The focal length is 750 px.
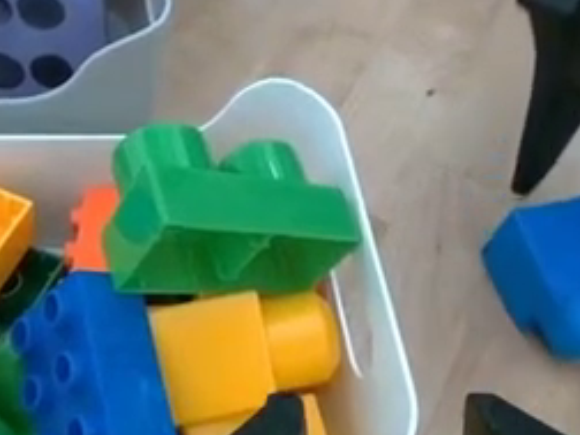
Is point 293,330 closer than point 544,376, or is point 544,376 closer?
point 293,330

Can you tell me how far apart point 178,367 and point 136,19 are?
181 mm

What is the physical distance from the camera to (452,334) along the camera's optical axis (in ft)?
0.948

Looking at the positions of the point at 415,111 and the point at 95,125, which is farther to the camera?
the point at 415,111

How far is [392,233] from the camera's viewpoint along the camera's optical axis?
317 mm

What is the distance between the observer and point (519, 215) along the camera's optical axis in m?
0.297

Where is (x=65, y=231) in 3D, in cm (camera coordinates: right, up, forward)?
(-8.2, -0.5, 27.5)

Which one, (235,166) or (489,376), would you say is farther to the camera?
(489,376)

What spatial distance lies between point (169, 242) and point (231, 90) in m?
0.186

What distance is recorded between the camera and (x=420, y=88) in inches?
15.01

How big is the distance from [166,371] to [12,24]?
16.1 centimetres

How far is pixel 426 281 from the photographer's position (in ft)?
0.997

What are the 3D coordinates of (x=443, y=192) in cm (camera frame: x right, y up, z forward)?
(6.9, 1.1, 33.7)

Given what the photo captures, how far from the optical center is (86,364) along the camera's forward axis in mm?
176

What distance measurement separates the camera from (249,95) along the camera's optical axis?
0.775ft

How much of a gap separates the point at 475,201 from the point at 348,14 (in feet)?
0.444

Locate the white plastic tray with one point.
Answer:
(360, 364)

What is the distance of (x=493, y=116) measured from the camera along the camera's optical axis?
0.377 metres
